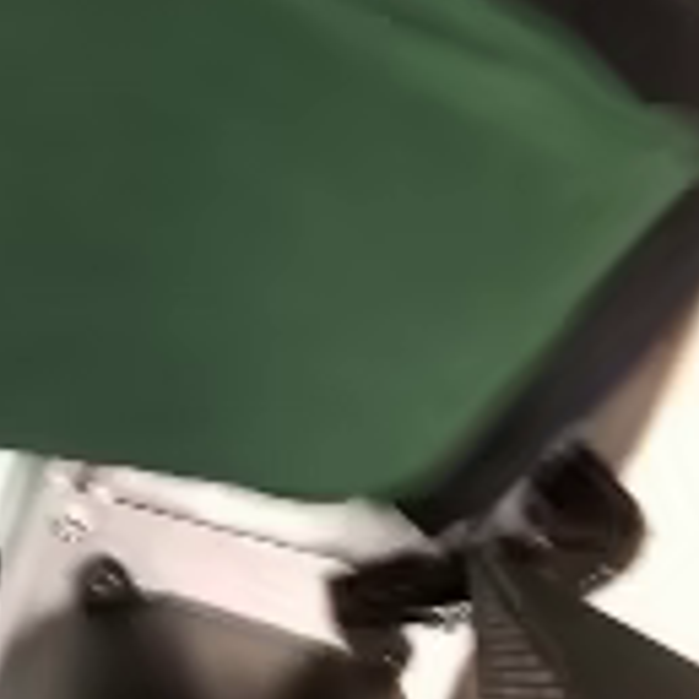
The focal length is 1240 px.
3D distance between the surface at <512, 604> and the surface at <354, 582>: 289 mm
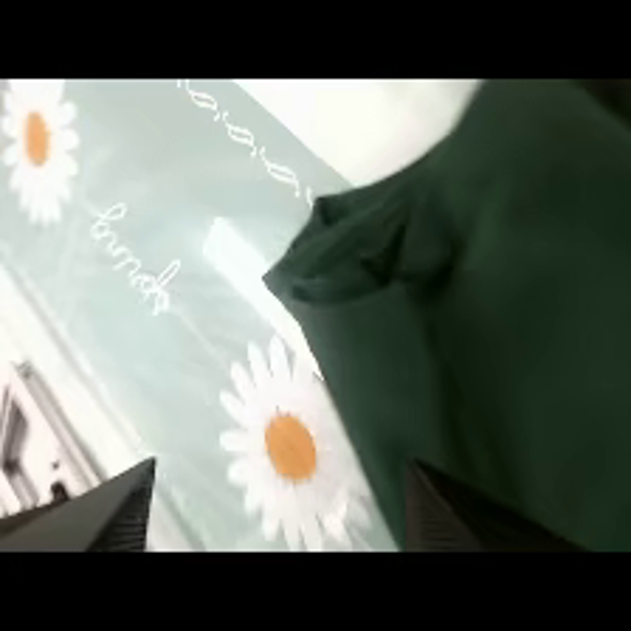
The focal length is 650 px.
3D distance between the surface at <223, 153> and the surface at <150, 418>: 200 mm
